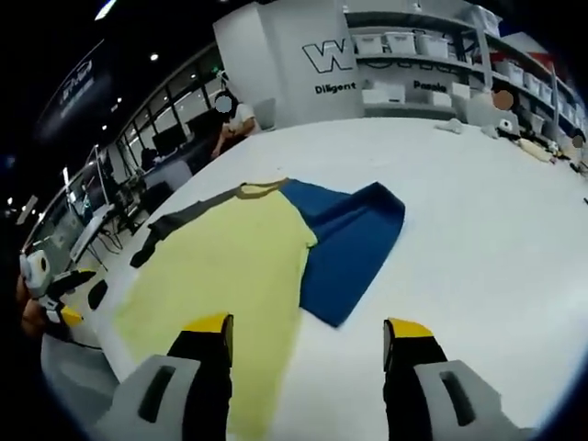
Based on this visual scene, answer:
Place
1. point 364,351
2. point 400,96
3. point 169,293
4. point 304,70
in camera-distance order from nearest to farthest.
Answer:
point 364,351, point 169,293, point 400,96, point 304,70

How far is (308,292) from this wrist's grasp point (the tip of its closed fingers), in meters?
0.08

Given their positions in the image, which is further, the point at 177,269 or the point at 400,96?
the point at 400,96

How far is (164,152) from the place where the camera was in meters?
2.07

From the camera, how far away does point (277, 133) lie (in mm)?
917

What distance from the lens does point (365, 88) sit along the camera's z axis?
158.3cm

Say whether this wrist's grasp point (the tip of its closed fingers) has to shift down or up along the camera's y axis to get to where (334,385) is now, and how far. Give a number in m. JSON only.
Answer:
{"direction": "down", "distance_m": 0.078}

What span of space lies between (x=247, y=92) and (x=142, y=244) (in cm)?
242.2

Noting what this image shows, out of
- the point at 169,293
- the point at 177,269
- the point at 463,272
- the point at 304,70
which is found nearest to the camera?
the point at 463,272

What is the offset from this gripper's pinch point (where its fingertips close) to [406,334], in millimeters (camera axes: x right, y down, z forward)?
(39, -3, -52)

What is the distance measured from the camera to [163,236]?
0.38 metres

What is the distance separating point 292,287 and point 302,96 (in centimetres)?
266.6

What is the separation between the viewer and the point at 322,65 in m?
1.79

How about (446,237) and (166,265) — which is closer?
(446,237)

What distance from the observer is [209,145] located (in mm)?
2008

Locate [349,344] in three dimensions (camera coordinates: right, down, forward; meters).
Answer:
(0.041, 0.106, 0.151)

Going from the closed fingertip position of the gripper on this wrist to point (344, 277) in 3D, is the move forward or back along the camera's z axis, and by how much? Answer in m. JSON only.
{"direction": "forward", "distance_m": 0.080}

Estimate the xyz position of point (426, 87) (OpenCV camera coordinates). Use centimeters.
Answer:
(153.8, -179.3, 158.4)

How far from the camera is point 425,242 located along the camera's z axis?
215 mm

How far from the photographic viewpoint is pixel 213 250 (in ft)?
0.98

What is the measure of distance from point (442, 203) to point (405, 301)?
0.629 ft

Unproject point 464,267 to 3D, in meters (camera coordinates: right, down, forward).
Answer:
(0.189, 0.045, 0.169)

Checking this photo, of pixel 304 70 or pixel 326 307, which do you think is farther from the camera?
pixel 304 70

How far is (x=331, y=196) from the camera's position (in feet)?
1.09

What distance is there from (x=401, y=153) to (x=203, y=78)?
12.784 feet

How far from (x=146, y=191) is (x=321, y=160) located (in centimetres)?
262.7

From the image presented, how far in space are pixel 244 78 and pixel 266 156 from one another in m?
2.18
